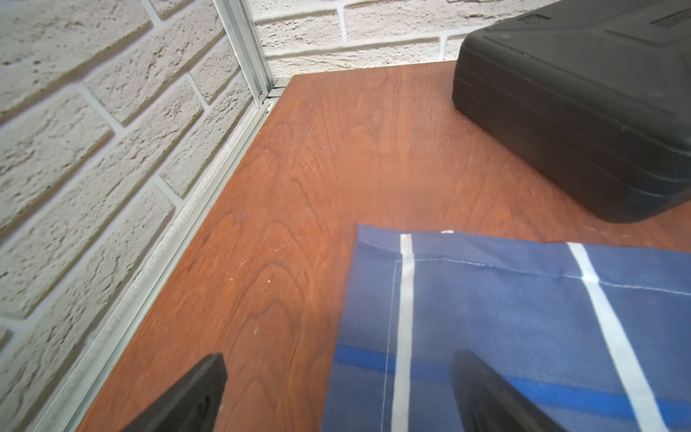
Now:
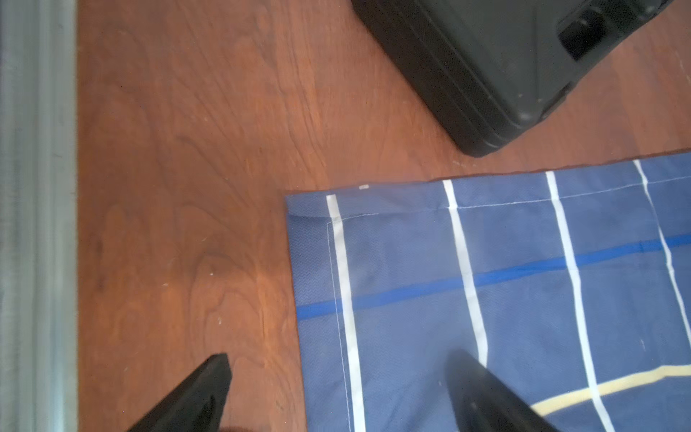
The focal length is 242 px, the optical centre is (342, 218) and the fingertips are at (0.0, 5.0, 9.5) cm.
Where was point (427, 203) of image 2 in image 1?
[542, 265]
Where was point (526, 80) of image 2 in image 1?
[683, 102]
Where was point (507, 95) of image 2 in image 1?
[653, 121]
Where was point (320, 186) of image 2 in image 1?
[396, 226]
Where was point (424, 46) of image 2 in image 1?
[525, 106]
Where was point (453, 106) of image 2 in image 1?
[572, 155]
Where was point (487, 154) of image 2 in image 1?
[647, 217]
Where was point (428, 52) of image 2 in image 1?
[531, 109]
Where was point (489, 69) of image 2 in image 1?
[617, 99]
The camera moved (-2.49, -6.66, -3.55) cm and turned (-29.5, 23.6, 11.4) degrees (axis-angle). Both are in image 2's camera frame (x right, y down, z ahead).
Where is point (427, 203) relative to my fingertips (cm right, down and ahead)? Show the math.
Same point in image 1: (542, 265)
Lens distortion: small
Without the rotation = (542, 265) rotated by (29.5, -23.6, -11.4) degrees = (411, 113)
Disparity in y = 113 - 203 = -90 px
Pixels from centre = 113 - 218 = -105 px
Depth = (focal length * move down - pixels from centre * move ahead) / disparity = (242 * (-6.66) - (-105) * (-3.55)) / (-90) = (-1611.72 - 372.75) / (-90) = -1984.47 / (-90) = 22.0 cm
Right of the camera ≈ 7.8 cm
Down from the camera ≈ -1.2 cm
Offset = (right, down, depth) - fingertips = (7.8, -1.2, 22.0) - (0.0, 5.0, 9.5) = (7.8, -6.2, 12.5) cm
Between the fingers? no
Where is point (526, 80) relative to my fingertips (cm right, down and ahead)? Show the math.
Same point in image 1: (683, 102)
Lens distortion: small
Without the rotation = (683, 102) rotated by (29.5, -23.6, -11.4) degrees = (533, -81)
Disparity in y = -81 - 80 = -161 px
Pixels from centre = -81 - 218 = -299 px
Depth = (focal length * move down - pixels from centre * move ahead) / disparity = (242 * (-6.66) - (-299) * (-3.55)) / (-161) = (-1611.72 - 1061.45) / (-161) = -2673.17 / (-161) = 16.6 cm
Right of the camera ≈ 12.7 cm
Down from the camera ≈ -8.9 cm
Offset = (right, down, depth) - fingertips = (12.7, -8.9, 16.6) - (0.0, 5.0, 9.5) = (12.7, -13.9, 7.1) cm
Between the fingers? no
